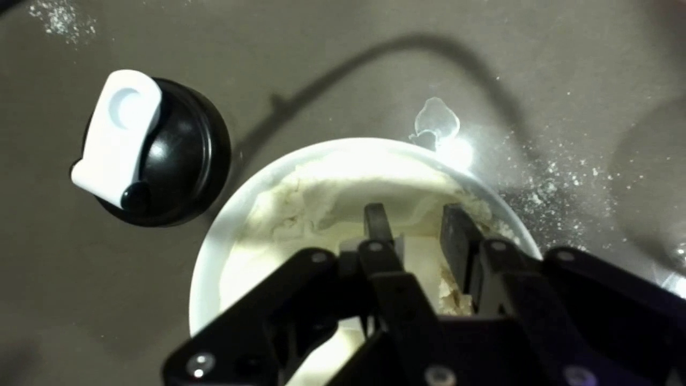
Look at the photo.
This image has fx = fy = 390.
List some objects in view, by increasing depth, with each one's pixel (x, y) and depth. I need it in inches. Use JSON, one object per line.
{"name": "white flour", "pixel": [321, 203], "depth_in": 7.5}
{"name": "white bowl", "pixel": [204, 302], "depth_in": 7.6}
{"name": "white flour", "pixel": [565, 198], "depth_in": 8.7}
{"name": "black bottle with white lid", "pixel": [156, 151], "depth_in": 9.0}
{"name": "white flour", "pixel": [60, 17], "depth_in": 10.9}

